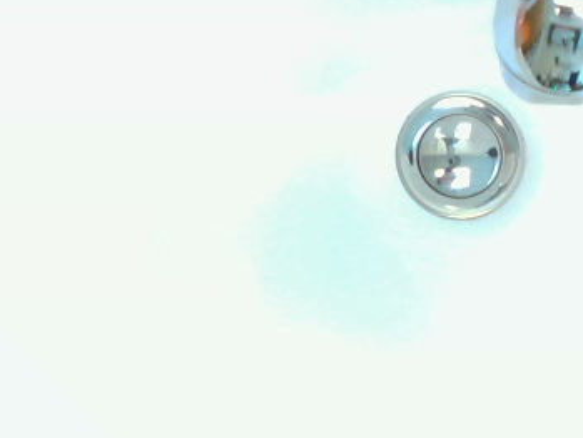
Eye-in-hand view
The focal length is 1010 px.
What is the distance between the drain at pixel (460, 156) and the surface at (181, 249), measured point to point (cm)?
The distance separating the drain at pixel (460, 156) and the surface at (181, 249) is roughly 13.9cm.
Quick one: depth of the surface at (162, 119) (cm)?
Relative to the camera, the surface at (162, 119) sits at a depth of 48.8cm.
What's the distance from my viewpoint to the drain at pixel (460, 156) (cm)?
Along the camera's viewing axis, the drain at pixel (460, 156) is 47.5cm out.
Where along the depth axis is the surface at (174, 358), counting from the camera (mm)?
In this image, the depth of the surface at (174, 358) is roughly 481mm.
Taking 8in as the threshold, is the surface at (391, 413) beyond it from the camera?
yes
